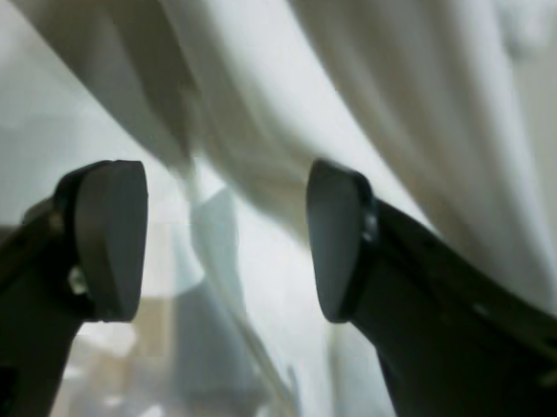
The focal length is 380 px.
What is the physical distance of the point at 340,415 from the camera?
0.683 feet

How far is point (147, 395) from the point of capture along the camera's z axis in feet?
0.53

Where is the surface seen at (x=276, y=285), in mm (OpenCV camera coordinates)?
(-2, 39, 191)

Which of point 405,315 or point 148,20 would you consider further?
point 148,20

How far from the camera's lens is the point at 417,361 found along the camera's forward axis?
2.84 inches

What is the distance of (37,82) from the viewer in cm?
14.5

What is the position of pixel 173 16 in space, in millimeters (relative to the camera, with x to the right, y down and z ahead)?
(-48, -87, 169)

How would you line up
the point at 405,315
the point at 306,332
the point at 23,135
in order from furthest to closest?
the point at 306,332, the point at 23,135, the point at 405,315

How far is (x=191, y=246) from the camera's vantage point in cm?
17.2

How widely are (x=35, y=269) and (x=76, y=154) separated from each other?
96 mm

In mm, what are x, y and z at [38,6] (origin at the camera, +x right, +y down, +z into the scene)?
(-97, -82, 145)

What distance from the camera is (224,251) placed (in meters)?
0.18

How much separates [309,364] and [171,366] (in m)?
0.07

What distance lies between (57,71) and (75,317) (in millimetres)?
113

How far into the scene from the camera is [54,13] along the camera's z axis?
0.15 m

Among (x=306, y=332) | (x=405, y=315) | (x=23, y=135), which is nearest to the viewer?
(x=405, y=315)

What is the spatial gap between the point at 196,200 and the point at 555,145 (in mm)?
267

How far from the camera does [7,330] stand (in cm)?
6.3

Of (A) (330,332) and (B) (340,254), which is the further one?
(A) (330,332)

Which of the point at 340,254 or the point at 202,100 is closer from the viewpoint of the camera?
the point at 340,254

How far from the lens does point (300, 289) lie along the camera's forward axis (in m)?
0.20

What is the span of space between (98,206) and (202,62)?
0.12 metres
